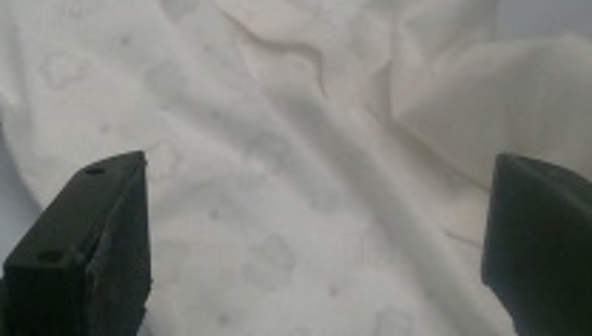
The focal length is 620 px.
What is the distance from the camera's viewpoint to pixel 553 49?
0.671 ft

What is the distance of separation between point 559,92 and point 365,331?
102mm

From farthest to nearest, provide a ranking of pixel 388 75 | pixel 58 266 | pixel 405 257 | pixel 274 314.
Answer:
pixel 388 75, pixel 405 257, pixel 274 314, pixel 58 266

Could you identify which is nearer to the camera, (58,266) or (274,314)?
(58,266)

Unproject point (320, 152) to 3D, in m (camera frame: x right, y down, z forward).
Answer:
(0.008, -0.005, 0.209)

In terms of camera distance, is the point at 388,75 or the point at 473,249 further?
the point at 388,75

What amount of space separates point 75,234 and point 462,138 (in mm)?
171

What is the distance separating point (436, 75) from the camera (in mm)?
222

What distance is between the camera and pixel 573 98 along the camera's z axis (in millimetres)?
206

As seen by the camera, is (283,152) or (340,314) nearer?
(340,314)

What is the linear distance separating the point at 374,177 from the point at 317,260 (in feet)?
0.12

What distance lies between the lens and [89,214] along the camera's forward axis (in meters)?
0.08

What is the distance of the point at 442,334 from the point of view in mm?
185

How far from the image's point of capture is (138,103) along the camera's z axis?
193 millimetres

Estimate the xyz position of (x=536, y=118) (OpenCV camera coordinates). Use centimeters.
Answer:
(8.0, -1.6, 21.3)

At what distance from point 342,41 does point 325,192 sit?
0.225 ft

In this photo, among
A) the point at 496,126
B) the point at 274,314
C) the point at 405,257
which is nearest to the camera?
the point at 274,314

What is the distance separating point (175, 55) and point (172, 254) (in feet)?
0.25

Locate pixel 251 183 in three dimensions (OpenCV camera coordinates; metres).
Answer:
(-0.014, 0.005, 0.193)

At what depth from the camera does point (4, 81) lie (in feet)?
0.58

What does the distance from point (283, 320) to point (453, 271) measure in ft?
0.19

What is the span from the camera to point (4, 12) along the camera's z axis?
0.19 metres

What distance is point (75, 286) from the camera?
2.65 inches
